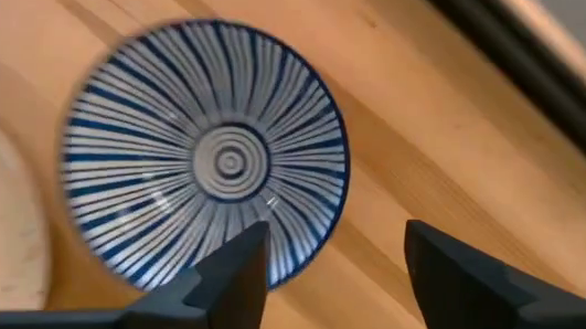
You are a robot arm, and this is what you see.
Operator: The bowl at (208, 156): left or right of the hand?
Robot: left
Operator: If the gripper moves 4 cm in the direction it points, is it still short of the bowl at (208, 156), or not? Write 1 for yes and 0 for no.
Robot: 1
